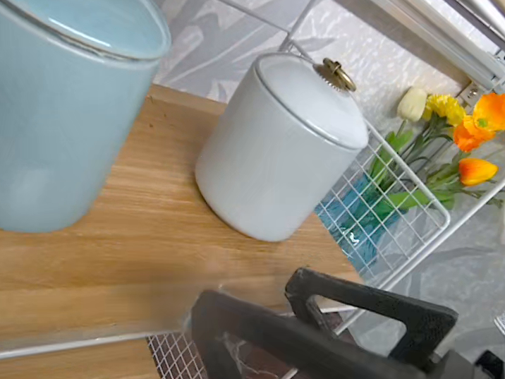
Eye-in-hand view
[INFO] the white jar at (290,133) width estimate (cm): 7.1
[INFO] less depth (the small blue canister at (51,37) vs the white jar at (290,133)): small blue canister
